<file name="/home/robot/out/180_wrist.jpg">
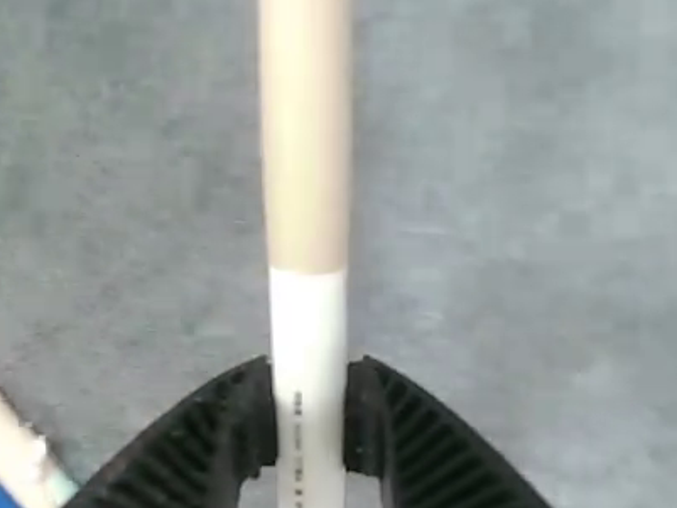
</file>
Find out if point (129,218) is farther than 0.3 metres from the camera no
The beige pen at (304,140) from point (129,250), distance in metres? roughly 0.077 metres
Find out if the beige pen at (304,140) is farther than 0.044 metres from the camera yes
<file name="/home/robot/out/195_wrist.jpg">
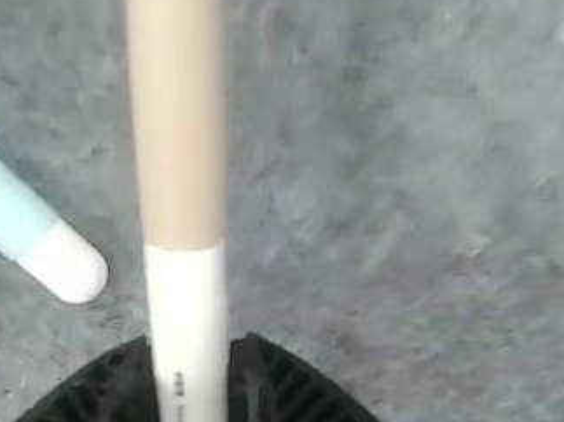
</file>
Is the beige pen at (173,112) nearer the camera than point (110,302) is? yes
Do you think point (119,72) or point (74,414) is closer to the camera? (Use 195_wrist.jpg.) point (74,414)
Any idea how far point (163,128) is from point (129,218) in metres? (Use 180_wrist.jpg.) roughly 0.021 metres
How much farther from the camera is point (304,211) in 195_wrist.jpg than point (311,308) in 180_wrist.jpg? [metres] 0.030 metres
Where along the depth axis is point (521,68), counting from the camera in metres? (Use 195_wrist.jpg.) roughly 0.141 metres
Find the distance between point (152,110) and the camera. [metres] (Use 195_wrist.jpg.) roughly 0.104 metres
